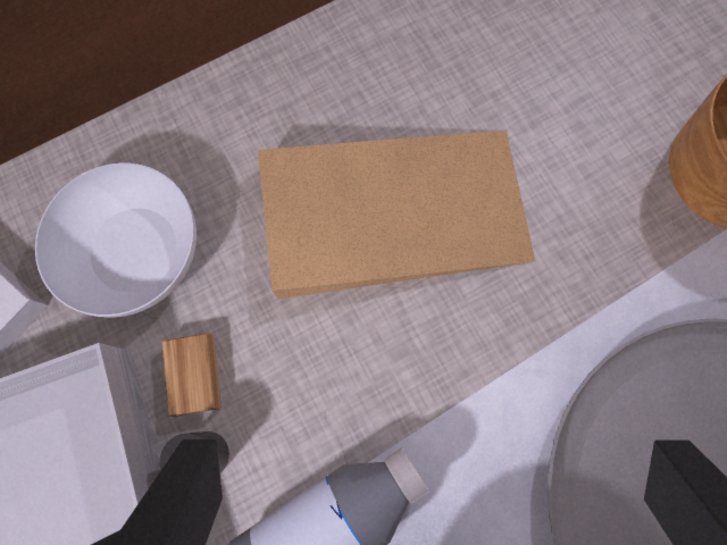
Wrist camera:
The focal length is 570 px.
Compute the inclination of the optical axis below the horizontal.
about 76°
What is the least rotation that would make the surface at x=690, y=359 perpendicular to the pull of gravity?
about 3°
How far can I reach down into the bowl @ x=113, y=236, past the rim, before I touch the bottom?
about 3 centimetres
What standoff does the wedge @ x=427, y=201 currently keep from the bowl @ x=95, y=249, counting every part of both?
about 5 centimetres
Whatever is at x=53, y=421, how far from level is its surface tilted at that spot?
about 0°
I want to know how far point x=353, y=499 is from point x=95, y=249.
about 26 centimetres
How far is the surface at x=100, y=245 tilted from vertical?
about 90°
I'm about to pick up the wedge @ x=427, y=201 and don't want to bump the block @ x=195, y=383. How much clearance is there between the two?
about 5 centimetres
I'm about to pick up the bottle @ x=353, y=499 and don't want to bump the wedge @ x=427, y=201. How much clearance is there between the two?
about 11 centimetres
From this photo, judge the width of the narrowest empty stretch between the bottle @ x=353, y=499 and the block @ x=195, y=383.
about 7 centimetres
